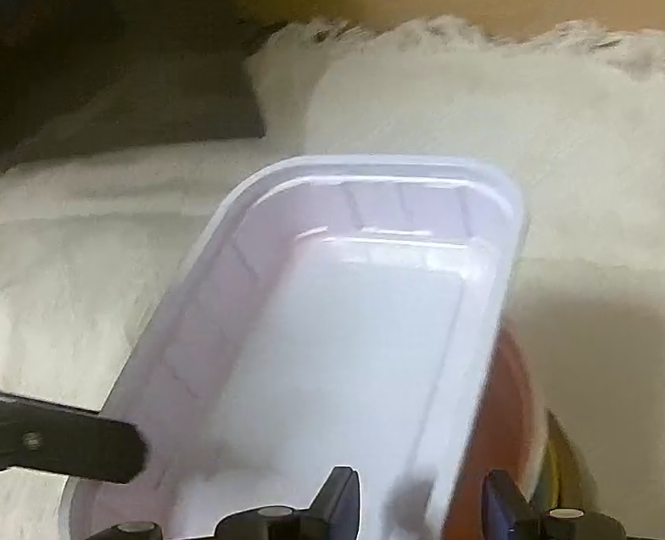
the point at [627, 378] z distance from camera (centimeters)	32.6
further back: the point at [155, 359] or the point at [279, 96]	point at [279, 96]
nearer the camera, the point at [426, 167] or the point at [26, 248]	point at [426, 167]
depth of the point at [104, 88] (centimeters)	51.8
